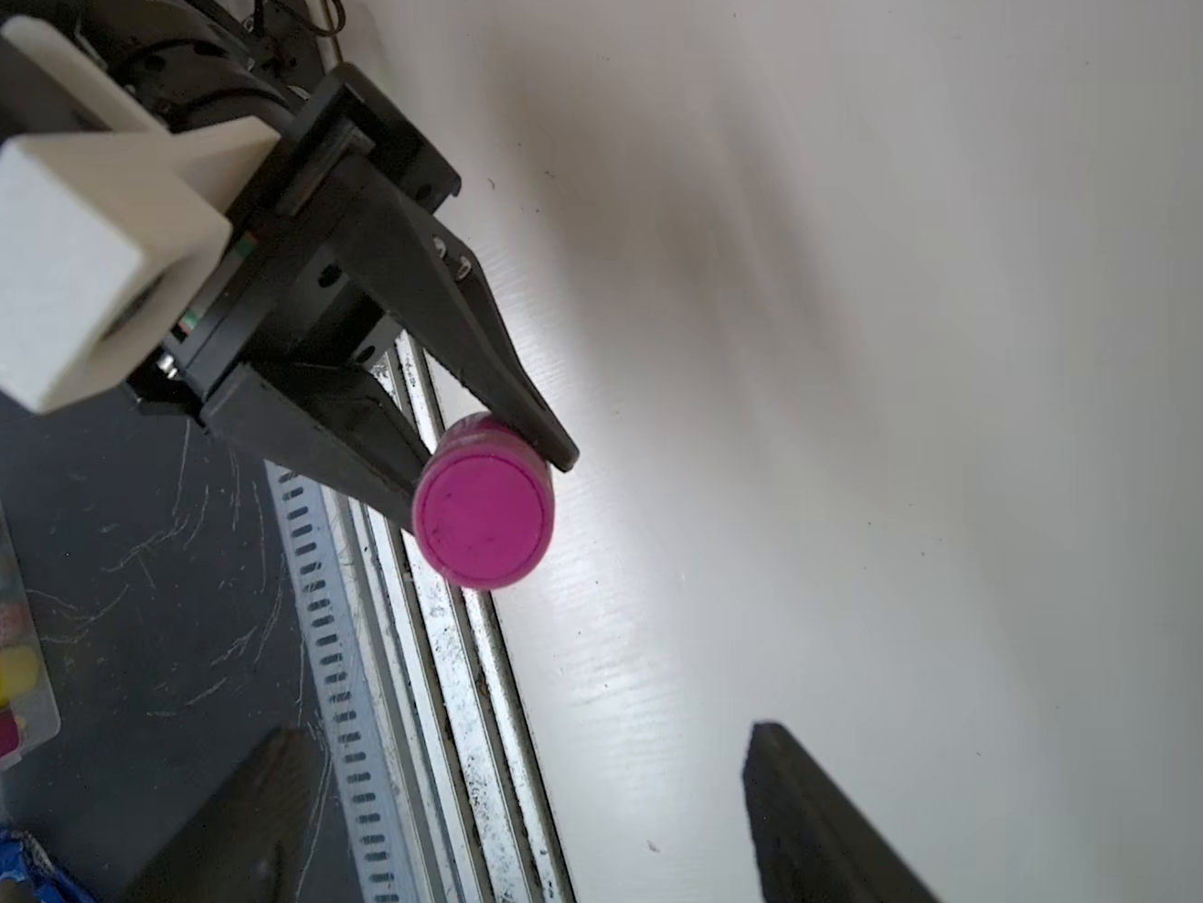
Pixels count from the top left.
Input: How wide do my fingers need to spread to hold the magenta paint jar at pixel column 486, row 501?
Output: The true width of the magenta paint jar at pixel column 486, row 501 is 33 mm.
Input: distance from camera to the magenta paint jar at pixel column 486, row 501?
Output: The camera is separated from the magenta paint jar at pixel column 486, row 501 by 140 mm.
